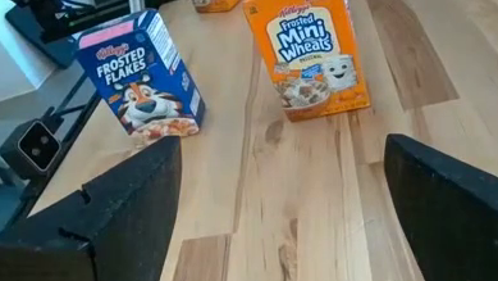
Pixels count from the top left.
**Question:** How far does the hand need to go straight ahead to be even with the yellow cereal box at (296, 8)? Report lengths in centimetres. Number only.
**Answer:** 21.3

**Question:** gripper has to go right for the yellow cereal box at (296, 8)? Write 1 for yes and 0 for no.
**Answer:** 1

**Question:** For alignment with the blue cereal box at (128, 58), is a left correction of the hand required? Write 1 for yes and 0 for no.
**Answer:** 1

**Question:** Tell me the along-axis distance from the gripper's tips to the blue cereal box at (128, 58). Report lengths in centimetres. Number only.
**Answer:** 25.4

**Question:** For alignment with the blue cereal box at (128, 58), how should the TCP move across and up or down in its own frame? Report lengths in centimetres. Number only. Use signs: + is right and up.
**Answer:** [-11.8, -5.6]

